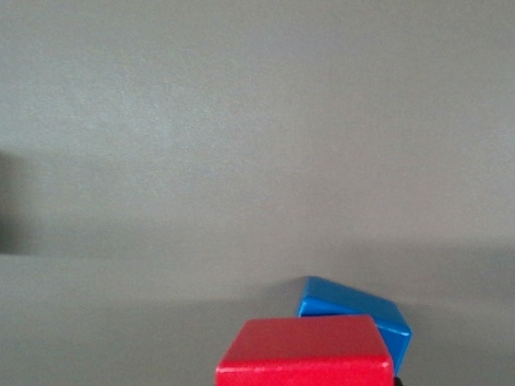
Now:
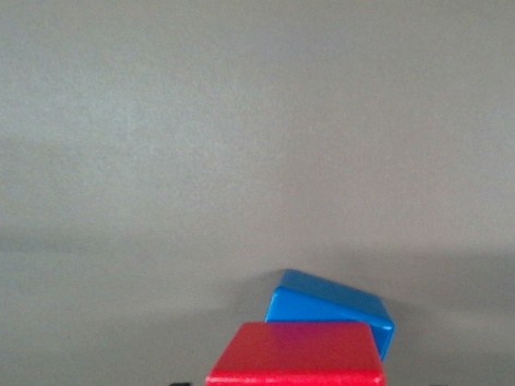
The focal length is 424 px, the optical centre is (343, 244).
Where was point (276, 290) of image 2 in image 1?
[305, 299]
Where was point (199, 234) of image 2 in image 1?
[228, 243]
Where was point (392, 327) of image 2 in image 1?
[409, 333]
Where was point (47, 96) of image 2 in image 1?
[88, 115]
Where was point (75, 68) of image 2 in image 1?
[114, 88]
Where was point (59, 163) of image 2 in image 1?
[99, 177]
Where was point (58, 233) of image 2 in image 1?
[98, 242]
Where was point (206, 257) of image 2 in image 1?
[235, 265]
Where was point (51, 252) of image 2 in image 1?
[92, 259]
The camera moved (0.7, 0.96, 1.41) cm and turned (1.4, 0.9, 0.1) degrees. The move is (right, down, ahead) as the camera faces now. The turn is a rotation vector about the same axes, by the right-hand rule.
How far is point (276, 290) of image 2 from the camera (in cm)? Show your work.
Same point in image 1: (305, 299)
Lens distortion: small
With the camera's turn undone = (305, 299) rotated by (-1.4, -0.9, -0.1) degrees = (298, 310)
Shift in x = 298 − 276 = 22 px
Pixels from centre = 298 − 343 = -45 px
Depth = (focal length × move right − pixels from centre × move ahead) ÷ shift = (424 × 0.7 − (-45) × 1.41) ÷ 22 = (296.8 − (-63.45)) ÷ 22 = 360.25 ÷ 22 = 16.4 cm
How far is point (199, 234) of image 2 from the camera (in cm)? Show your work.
Same point in image 1: (228, 243)
Lens distortion: small
With the camera's turn undone = (228, 243) rotated by (-1.4, -0.9, -0.1) degrees = (221, 254)
Shift in x = 221 − 199 = 22 px
Pixels from centre = 221 − 343 = -122 px
Depth = (focal length × move right − pixels from centre × move ahead) ÷ shift = (424 × 0.7 − (-122) × 1.41) ÷ 22 = (296.8 − (-172.02)) ÷ 22 = 468.82 ÷ 22 = 21.3 cm
